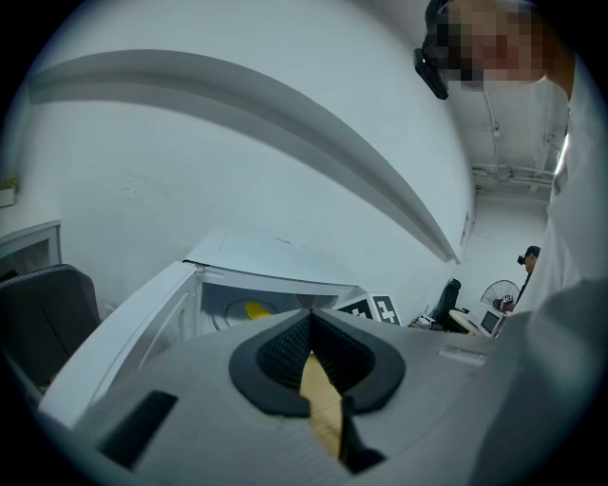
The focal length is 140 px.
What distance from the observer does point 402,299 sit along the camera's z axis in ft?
4.17

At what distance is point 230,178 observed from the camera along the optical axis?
469 mm

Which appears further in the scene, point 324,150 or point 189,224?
point 324,150

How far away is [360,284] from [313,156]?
0.55 meters

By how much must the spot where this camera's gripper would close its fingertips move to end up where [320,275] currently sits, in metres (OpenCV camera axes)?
(0.025, 0.022, 0.205)

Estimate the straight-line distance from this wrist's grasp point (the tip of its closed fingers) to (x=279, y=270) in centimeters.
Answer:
16.8

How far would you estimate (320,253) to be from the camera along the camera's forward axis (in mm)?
713

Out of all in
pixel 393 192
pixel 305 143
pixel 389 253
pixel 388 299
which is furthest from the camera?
pixel 389 253

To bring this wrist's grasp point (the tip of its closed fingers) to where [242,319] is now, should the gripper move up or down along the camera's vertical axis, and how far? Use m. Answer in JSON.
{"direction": "down", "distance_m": 0.170}

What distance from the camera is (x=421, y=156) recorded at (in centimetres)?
65.6

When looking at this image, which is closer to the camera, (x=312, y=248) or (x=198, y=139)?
(x=198, y=139)

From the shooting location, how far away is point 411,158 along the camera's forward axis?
617 mm

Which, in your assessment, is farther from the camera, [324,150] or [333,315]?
[324,150]

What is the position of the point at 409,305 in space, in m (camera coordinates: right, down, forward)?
(1.258, 0.765, 1.435)

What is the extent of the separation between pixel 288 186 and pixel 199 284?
0.49 meters

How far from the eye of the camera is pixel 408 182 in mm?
637

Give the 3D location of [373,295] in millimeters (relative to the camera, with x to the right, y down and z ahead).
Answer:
(97, 77, 188)

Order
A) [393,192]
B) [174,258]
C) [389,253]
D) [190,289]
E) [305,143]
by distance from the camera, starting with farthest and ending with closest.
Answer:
1. [389,253]
2. [393,192]
3. [305,143]
4. [174,258]
5. [190,289]

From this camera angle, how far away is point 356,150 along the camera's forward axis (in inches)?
22.31

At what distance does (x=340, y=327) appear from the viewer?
0.262ft

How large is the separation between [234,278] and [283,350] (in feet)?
0.55

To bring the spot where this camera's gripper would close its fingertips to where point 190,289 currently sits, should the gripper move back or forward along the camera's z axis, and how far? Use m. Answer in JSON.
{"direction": "forward", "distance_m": 0.045}

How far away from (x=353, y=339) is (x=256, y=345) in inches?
2.02

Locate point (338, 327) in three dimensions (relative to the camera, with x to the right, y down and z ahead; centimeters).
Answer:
(2.0, 5.2, 8.0)

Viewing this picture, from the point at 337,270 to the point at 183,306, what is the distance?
0.37 m

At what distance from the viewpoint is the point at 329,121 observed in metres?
0.44

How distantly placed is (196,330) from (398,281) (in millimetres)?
1390
